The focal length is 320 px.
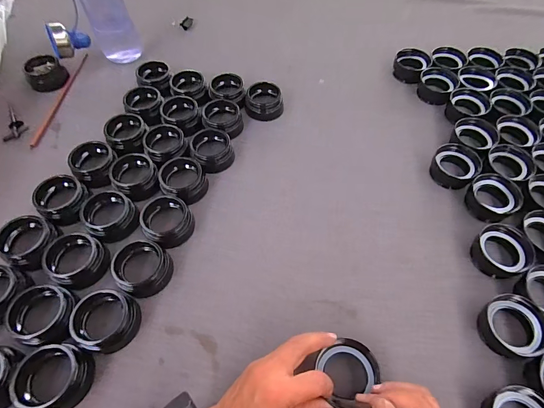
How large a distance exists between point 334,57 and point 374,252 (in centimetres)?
43.7

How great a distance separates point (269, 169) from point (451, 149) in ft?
0.92

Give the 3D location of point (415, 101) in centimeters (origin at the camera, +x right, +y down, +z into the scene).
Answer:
(27.3, -19.4, 60.9)

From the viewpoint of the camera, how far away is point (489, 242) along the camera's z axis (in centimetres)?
44.0

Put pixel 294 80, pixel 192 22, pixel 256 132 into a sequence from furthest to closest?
pixel 192 22 > pixel 294 80 > pixel 256 132

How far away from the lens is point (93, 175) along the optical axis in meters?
0.50

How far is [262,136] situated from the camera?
0.56m

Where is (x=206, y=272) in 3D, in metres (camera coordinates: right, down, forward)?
(-0.084, 0.088, 0.424)

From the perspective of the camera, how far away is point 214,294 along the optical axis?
40.8 cm

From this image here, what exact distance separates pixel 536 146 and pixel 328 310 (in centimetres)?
41.9

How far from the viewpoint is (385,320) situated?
15.14 inches

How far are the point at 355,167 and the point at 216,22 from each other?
488 millimetres

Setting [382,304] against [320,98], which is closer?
[382,304]

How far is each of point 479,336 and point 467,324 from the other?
1.8cm

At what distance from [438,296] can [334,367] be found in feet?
0.54

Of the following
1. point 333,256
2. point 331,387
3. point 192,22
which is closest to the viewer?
point 331,387

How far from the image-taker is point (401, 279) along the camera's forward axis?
0.41 m

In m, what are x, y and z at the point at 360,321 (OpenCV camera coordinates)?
(0.107, 0.142, 0.383)

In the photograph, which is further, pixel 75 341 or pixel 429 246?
pixel 429 246

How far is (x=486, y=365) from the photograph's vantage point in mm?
357

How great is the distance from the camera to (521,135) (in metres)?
0.53

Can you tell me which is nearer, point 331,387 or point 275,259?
point 331,387

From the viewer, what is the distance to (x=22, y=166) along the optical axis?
0.52 metres
